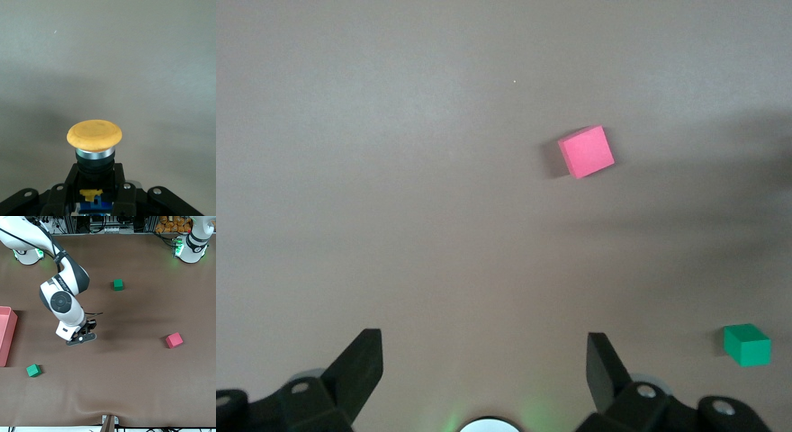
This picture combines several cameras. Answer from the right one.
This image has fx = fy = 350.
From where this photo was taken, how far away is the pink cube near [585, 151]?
506 millimetres.
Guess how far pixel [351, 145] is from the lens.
569 millimetres.
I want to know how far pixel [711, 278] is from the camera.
615 millimetres.
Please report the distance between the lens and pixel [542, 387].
677 millimetres.
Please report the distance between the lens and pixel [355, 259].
619 millimetres.
